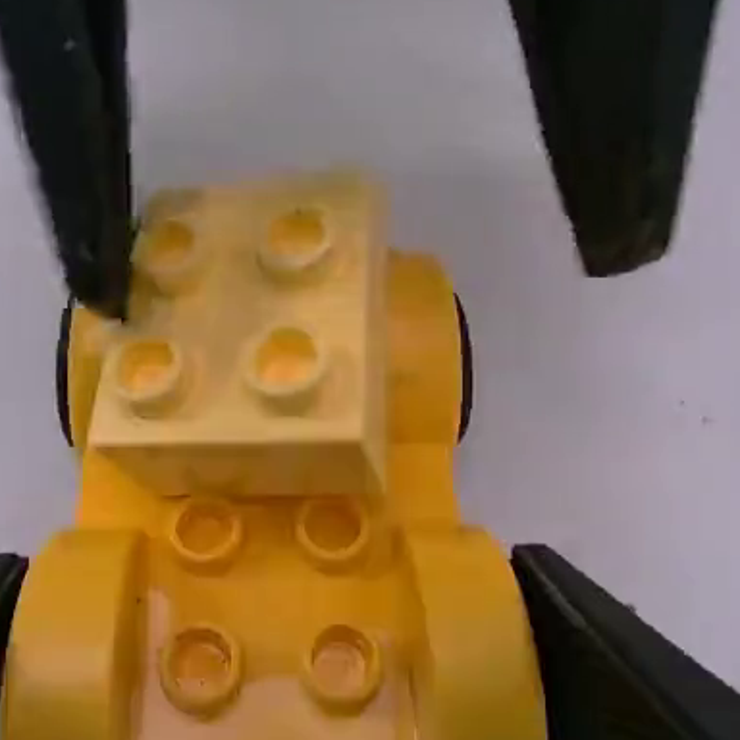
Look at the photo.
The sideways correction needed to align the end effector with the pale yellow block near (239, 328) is 0.4 centimetres left.
